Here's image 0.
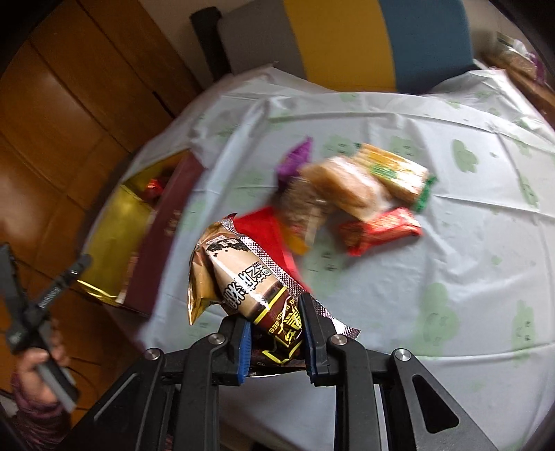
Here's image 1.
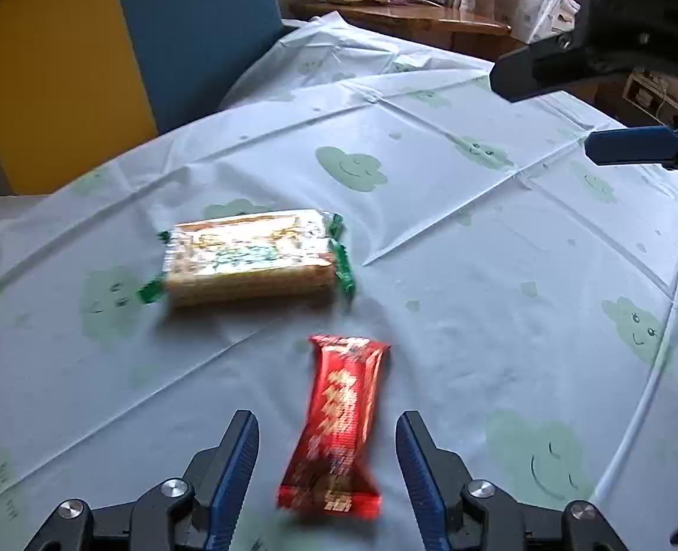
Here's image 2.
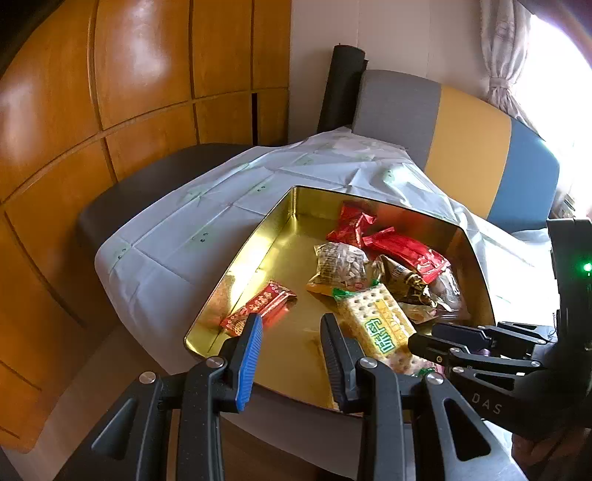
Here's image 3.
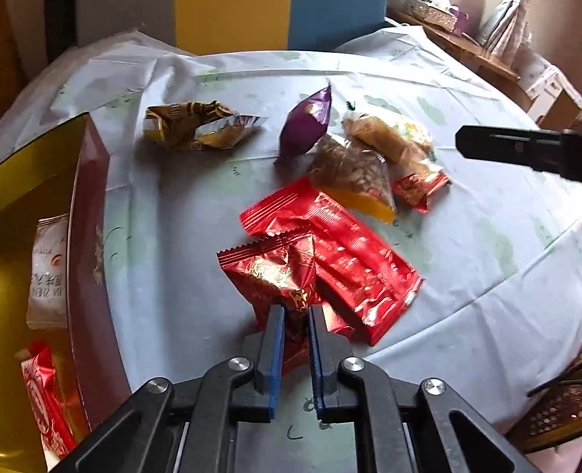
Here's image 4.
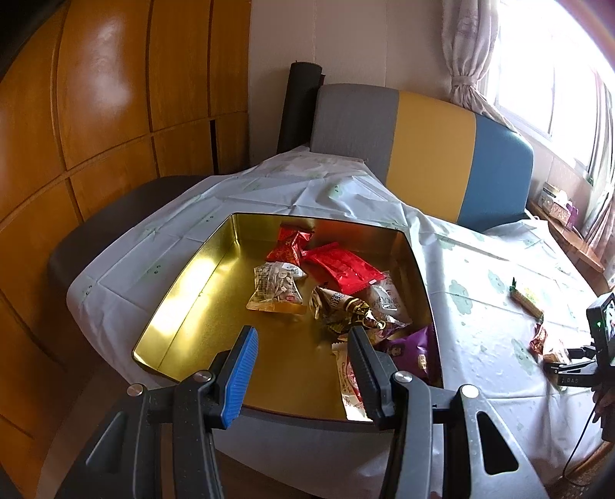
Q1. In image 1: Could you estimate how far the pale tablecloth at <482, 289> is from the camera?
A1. Around 189mm.

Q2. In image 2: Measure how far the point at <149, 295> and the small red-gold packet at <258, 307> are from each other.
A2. Around 148mm.

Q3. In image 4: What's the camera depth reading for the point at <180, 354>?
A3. Around 224mm.

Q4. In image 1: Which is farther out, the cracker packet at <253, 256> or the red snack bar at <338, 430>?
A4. The cracker packet.

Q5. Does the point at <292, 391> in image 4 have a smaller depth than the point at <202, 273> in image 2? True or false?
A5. True.

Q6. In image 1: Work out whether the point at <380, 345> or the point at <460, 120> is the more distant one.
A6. The point at <460, 120>.

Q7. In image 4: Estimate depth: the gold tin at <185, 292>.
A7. Around 260mm.

